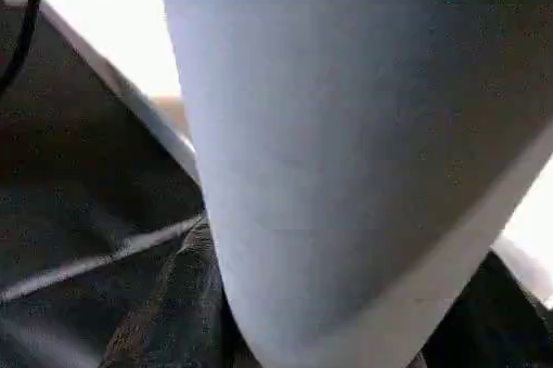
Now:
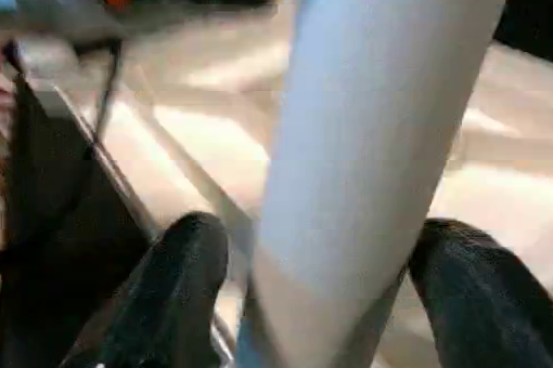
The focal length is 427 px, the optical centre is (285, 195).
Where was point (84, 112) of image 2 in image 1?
out of view
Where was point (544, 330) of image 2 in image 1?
on the gripper
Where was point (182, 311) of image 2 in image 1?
on the gripper
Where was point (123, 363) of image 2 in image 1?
on the gripper
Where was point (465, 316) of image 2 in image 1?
on the gripper
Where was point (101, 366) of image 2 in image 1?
on the gripper
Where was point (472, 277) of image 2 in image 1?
on the gripper
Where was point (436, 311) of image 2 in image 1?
on the gripper
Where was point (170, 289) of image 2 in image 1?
on the gripper
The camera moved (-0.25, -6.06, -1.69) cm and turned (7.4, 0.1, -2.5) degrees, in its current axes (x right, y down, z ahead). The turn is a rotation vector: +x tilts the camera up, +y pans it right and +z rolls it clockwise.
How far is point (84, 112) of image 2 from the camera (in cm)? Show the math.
Same point in image 1: out of view, so can't triangulate
Depth by eye ≈ 44.3 cm
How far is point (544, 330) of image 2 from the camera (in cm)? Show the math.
Same point in image 1: it moves with the camera, so can't triangulate
Depth by eye ≈ 6.2 cm
